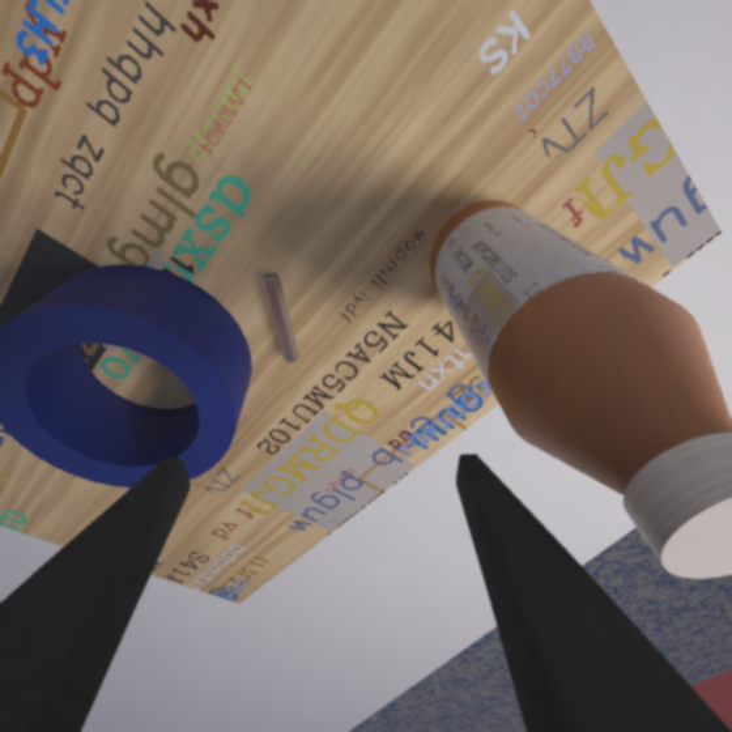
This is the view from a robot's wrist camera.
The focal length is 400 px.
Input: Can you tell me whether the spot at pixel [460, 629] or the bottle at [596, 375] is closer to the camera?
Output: The bottle at [596, 375]
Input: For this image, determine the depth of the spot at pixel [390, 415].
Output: 27.0 cm
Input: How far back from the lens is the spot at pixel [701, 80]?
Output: 17.6 cm
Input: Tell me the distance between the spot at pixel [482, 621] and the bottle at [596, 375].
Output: 45.3 cm
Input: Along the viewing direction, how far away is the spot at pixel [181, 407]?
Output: 25.4 cm
